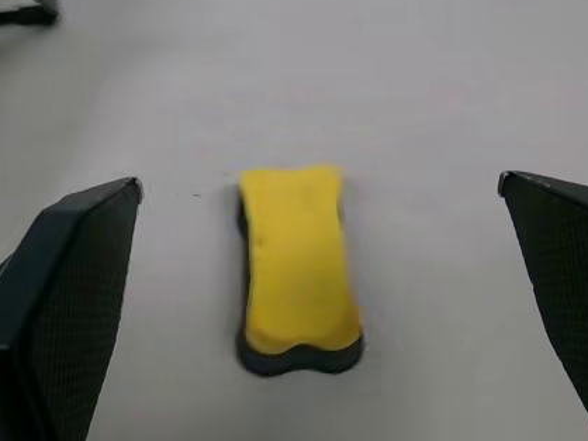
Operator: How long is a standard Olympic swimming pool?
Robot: A standard Olympic swimming pool is 50 metres long.
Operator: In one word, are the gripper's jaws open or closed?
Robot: Open
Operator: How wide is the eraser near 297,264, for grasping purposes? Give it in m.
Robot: Looks like 0.033 meters.
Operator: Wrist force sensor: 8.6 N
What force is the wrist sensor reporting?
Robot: The wrist sensor is reporting a force of 8.6 N.
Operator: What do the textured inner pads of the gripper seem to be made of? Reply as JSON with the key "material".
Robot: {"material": "rubber"}
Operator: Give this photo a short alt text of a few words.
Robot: Yellow and black eraser on pale surface
